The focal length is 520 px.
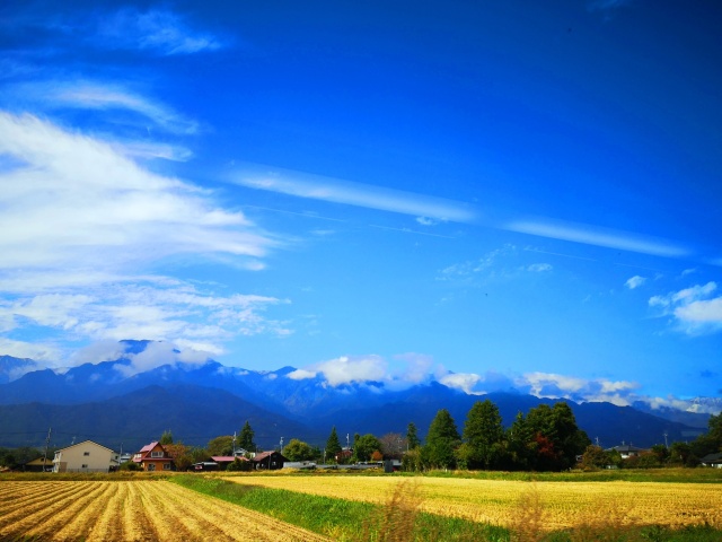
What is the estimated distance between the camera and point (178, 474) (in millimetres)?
77062

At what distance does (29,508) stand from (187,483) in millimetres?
29636

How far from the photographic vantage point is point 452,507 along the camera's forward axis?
84.5ft

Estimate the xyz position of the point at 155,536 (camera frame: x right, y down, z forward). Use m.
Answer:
(-7.76, 10.01, 19.70)

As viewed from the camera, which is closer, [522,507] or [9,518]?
[522,507]

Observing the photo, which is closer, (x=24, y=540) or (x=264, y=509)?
(x=24, y=540)

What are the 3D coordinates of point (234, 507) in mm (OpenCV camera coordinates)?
(-7528, 14018, 31016)

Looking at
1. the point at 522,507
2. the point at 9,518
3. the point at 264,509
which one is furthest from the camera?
the point at 264,509

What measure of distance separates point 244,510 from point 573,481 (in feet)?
134

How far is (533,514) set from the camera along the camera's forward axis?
5.06 metres

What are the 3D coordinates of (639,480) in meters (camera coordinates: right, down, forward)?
(30.21, 22.74, 56.81)

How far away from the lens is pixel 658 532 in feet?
59.4

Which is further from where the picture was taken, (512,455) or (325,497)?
(512,455)

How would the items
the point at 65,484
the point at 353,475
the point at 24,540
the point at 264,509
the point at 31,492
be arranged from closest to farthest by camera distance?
the point at 24,540 → the point at 264,509 → the point at 31,492 → the point at 65,484 → the point at 353,475

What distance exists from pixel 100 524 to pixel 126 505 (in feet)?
33.5

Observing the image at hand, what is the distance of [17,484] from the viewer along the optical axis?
2026 inches

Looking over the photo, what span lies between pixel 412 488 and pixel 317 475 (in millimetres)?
75288

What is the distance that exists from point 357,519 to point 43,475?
216ft

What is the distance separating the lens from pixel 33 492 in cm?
4069

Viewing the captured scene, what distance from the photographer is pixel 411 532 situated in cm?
530

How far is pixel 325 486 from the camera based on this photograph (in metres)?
46.5

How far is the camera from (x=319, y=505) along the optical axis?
2756cm

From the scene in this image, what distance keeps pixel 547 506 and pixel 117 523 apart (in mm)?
20764
